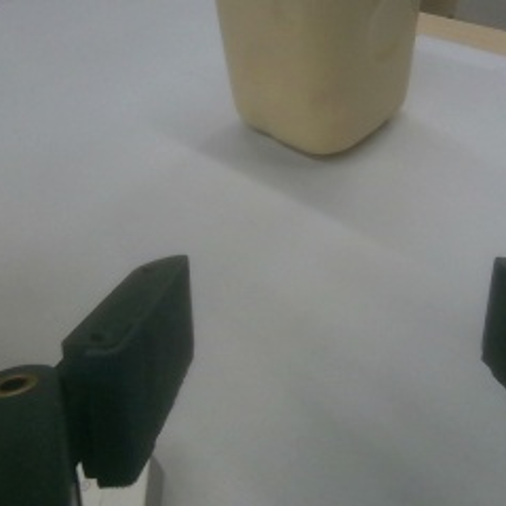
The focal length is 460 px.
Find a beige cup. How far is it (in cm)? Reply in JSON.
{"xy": [317, 64], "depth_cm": 21.1}
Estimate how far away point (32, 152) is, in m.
0.273
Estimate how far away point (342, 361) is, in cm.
17.3
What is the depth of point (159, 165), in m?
0.260
